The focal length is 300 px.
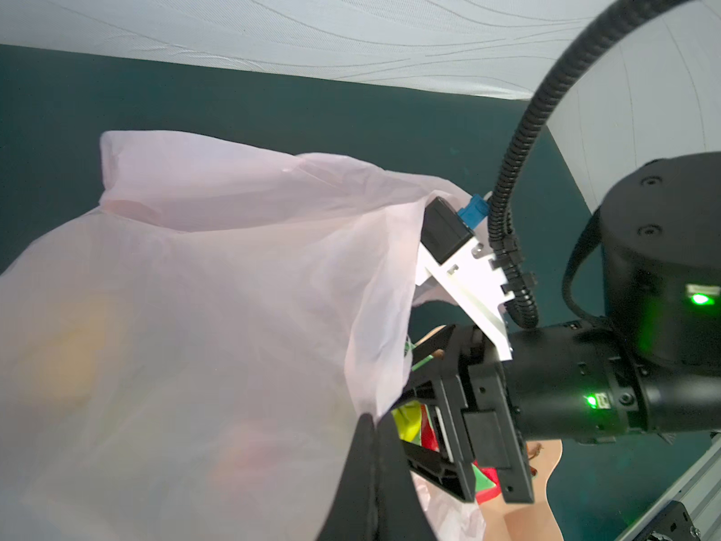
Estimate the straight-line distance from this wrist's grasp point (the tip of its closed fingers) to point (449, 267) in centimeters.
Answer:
9.7

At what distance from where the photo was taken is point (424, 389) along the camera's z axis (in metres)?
0.18

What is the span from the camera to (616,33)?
0.08 meters

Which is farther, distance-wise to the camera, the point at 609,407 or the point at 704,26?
the point at 704,26

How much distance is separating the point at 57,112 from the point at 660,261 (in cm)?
52.3

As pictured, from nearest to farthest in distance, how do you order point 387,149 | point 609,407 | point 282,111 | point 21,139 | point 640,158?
1. point 609,407
2. point 21,139
3. point 282,111
4. point 387,149
5. point 640,158

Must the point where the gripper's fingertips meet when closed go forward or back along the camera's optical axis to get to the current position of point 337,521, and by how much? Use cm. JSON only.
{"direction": "back", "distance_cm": 3.4}

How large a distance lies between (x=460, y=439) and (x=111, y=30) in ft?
1.77

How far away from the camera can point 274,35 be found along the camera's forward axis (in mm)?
417

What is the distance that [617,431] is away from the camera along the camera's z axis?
14.8cm

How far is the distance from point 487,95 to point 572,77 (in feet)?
2.09

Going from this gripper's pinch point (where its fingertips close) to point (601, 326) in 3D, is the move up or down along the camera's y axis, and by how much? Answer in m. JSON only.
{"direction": "up", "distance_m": 0.020}

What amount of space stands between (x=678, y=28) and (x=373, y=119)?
0.55 m

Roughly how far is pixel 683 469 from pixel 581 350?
583 mm

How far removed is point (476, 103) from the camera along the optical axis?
0.60m

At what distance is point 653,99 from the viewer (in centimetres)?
52.6

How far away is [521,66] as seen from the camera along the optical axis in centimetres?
58.3

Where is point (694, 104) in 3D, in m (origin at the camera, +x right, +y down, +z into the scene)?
(0.569, -0.264, 0.478)

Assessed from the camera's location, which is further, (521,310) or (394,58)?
(394,58)

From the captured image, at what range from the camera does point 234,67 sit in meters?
0.44

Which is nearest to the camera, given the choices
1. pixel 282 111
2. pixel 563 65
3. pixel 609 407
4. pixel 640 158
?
pixel 563 65

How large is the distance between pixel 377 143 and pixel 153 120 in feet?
0.97

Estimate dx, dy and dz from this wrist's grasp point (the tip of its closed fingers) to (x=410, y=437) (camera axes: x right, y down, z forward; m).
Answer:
(0.034, 0.069, 0.134)

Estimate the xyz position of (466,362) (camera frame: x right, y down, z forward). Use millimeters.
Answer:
(63, 50, 176)

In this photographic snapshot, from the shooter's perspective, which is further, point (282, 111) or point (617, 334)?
point (282, 111)

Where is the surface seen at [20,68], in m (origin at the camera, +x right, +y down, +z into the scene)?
(-0.369, -0.206, 0.341)

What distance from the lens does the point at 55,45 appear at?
36.8cm
